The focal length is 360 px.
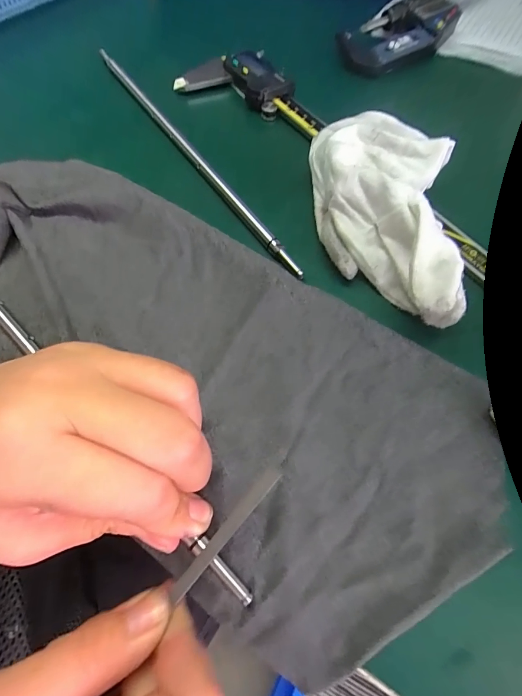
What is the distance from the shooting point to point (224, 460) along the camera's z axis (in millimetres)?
148

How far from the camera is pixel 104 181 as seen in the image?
0.703 feet

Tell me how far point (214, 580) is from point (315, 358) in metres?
0.10

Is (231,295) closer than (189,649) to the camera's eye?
No

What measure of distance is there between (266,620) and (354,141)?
236 mm

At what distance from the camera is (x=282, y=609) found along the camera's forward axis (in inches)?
4.91

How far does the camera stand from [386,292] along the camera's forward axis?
0.19m

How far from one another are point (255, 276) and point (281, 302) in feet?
0.07

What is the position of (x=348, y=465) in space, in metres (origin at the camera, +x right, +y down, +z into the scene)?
(0.036, 0.048, 0.146)

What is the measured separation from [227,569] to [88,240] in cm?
18.2

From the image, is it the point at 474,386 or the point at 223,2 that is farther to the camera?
the point at 223,2

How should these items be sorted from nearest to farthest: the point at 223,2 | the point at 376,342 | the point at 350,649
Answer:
1. the point at 350,649
2. the point at 376,342
3. the point at 223,2

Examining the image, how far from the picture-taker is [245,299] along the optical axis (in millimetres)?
180

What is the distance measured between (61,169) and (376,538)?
26.8 centimetres

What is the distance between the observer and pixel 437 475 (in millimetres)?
146

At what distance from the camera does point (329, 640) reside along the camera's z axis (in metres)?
0.12

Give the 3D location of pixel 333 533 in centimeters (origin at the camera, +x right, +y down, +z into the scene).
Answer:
(2.8, 7.0, 13.6)

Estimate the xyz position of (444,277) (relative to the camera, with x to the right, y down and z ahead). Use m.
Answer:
(0.078, -0.030, 0.153)

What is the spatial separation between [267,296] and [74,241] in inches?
4.62

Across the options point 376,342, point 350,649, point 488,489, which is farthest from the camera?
point 376,342

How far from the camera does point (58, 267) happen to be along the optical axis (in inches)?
7.68

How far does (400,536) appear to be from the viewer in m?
0.14

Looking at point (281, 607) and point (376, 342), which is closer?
point (281, 607)
